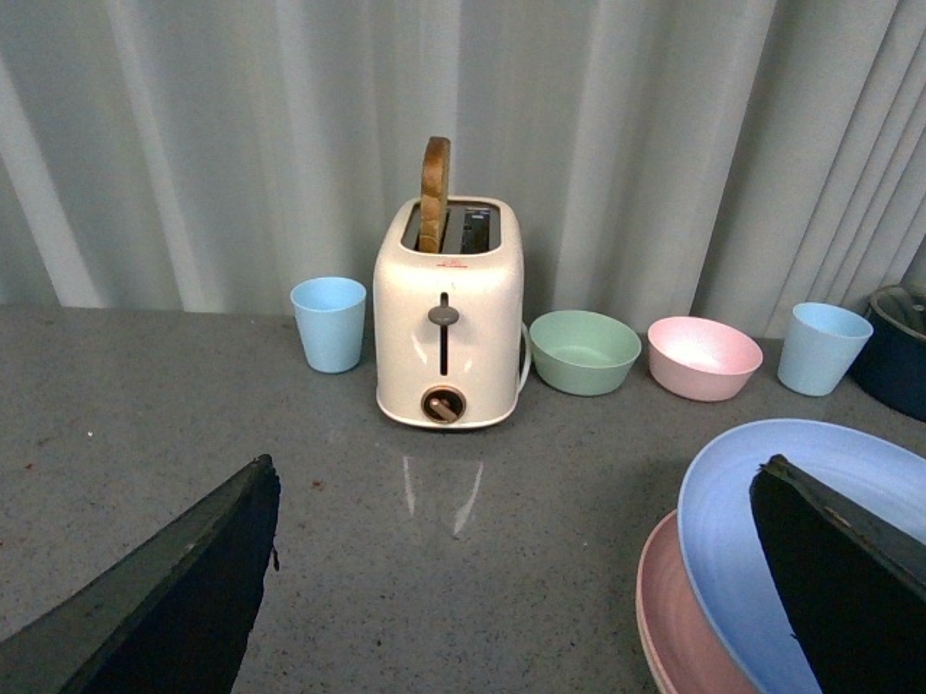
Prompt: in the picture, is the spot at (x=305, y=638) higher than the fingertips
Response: no

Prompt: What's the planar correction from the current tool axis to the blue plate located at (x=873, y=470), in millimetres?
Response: right by 273 millimetres / down by 195 millimetres

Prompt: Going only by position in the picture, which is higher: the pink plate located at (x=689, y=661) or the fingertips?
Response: the fingertips

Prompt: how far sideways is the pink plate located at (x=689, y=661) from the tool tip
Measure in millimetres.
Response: right by 132 millimetres

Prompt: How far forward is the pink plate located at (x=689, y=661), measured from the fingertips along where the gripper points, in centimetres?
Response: approximately 13.6 centimetres

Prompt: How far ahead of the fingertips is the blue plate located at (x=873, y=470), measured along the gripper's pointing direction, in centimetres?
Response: approximately 22.2 centimetres

